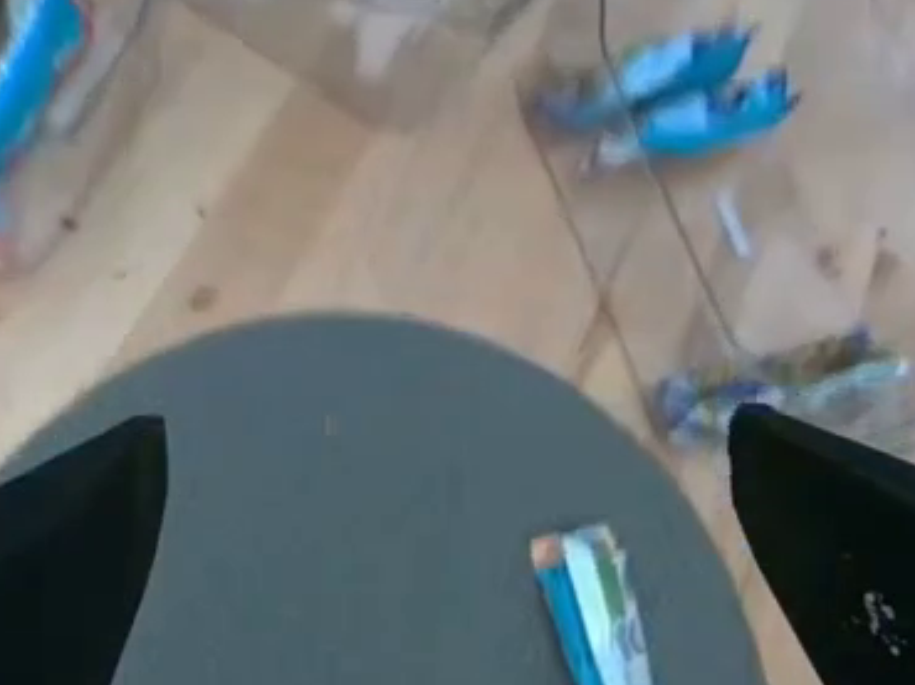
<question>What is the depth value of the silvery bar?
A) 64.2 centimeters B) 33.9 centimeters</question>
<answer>B</answer>
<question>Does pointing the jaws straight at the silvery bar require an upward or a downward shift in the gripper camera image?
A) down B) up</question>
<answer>A</answer>
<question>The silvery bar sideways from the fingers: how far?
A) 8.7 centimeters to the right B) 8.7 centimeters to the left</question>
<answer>A</answer>
